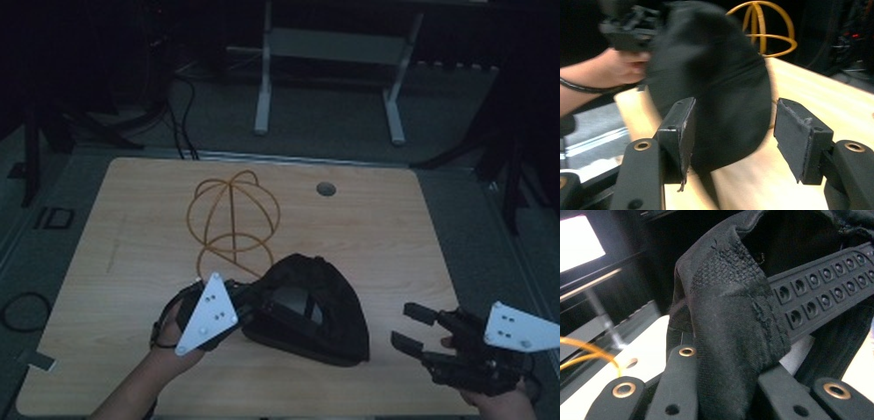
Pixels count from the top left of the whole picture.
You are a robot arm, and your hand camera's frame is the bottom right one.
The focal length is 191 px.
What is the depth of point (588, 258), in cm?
159.4
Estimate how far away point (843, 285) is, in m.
0.10
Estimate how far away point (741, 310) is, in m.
0.07
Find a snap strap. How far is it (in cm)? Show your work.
Position in the image: (822, 293)
Edge pixels: (820, 258), (840, 312)
Apparent size = √((840 - 820)² + (312 - 258)²) = 58 px
True size ≈ 2.9 cm
Depth = focal length · true size / apparent size = 191 · 2.9 / 58 = 9.5 cm
